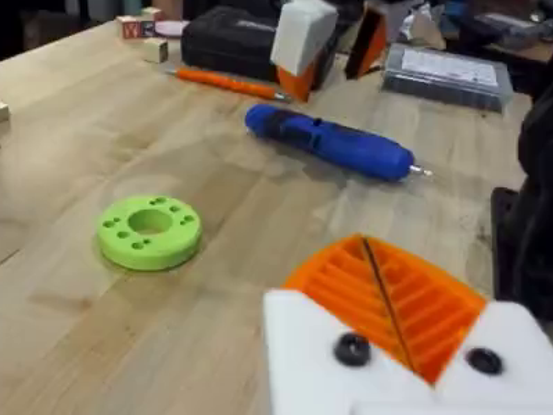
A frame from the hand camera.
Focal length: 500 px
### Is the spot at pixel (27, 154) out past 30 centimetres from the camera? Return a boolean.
True

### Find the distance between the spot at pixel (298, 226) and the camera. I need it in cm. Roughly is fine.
The camera sees the spot at pixel (298, 226) at a depth of 48 centimetres.

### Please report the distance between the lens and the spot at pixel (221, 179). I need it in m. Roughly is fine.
Looking through the camera, the spot at pixel (221, 179) is about 0.54 metres away.

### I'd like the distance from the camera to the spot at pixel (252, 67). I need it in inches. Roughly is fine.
From where the picture was taken, the spot at pixel (252, 67) is about 31 inches away.

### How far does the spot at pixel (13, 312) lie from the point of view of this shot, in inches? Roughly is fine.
Measured from the camera, the spot at pixel (13, 312) is 14 inches away.

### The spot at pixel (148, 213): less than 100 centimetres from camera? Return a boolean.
True

